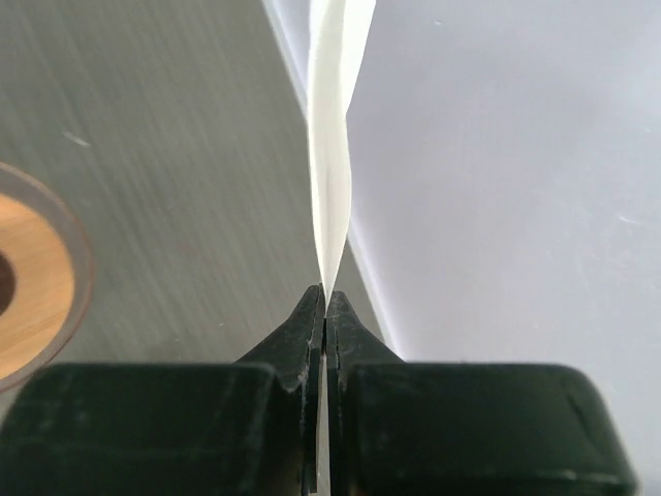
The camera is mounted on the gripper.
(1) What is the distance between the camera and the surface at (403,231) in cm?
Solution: roughly 64.6 cm
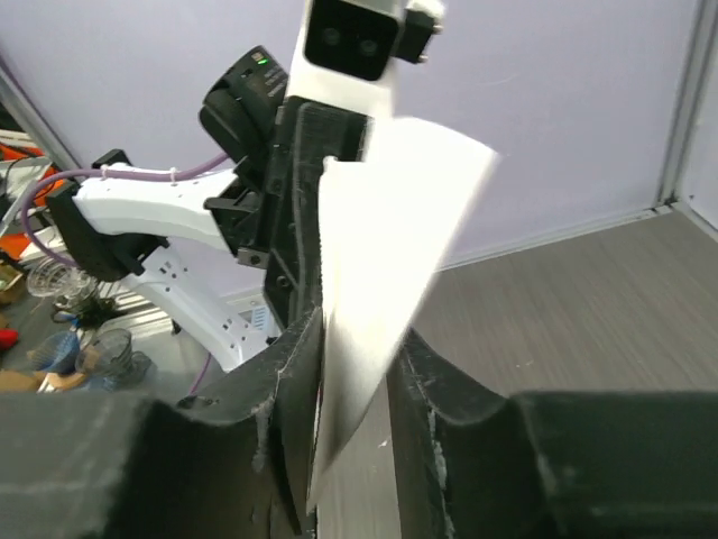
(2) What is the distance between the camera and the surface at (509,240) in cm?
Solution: roughly 90.0 cm
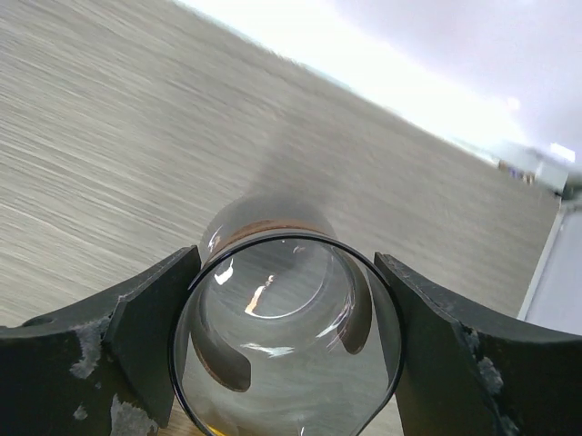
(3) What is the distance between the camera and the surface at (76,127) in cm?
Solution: roughly 27.8 cm
